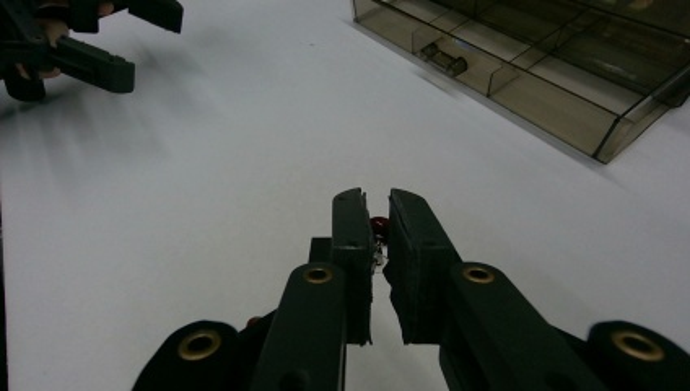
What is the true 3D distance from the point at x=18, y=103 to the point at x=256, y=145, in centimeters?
24.7 cm.
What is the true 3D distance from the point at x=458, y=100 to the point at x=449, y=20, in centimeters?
9.9 cm.
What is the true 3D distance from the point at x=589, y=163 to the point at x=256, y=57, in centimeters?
25.8 cm.
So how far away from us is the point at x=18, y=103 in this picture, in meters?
0.312 m.
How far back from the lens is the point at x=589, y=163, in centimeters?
19.0 cm.
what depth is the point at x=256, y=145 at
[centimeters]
23.5 cm.
